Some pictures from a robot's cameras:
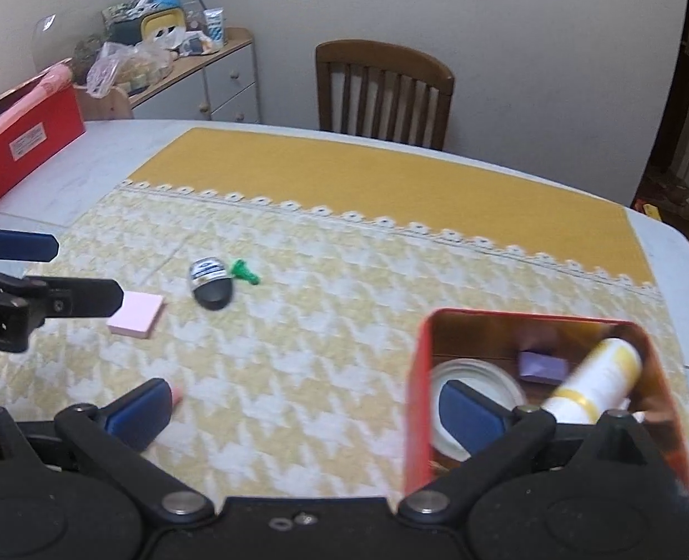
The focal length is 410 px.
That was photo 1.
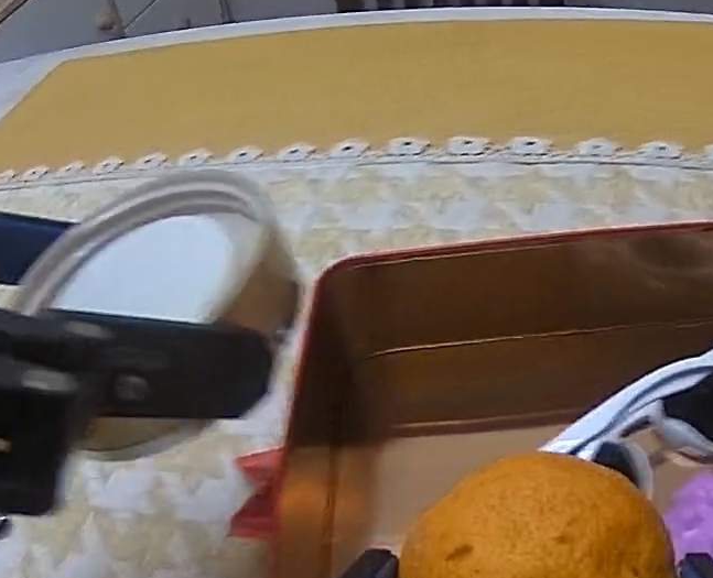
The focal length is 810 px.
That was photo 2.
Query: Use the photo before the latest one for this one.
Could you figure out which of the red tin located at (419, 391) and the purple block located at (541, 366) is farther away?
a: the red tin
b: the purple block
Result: b
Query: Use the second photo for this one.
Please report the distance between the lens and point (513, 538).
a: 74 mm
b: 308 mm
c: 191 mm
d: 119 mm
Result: d
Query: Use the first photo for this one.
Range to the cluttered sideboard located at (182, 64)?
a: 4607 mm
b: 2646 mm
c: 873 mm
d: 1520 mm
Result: c
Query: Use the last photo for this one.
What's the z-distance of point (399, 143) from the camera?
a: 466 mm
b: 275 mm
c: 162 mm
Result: a
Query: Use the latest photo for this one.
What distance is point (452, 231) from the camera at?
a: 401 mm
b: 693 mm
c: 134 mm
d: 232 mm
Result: a
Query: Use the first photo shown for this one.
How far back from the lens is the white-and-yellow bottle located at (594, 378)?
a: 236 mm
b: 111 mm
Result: a
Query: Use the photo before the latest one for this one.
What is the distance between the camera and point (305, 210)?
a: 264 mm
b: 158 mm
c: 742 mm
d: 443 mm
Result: d
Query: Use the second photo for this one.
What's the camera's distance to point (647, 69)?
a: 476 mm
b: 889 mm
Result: a
